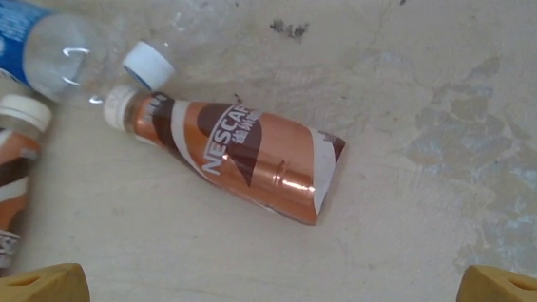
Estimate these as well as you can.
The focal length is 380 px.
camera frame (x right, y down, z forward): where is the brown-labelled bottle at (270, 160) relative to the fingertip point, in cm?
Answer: (0.0, -2.7, 11.8)
